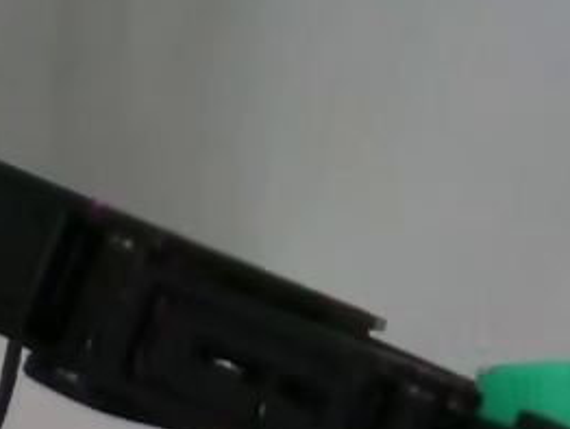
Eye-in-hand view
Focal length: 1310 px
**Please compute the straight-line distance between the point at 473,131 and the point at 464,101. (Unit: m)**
about 0.015 meters

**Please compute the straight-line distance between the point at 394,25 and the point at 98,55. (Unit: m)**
about 0.317 meters

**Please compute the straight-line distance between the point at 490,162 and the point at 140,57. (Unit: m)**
about 0.333 meters

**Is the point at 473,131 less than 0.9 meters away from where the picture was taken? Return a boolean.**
true

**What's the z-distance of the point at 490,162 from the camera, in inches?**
about 22.5 inches

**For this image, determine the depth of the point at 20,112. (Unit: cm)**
about 99.2 centimeters

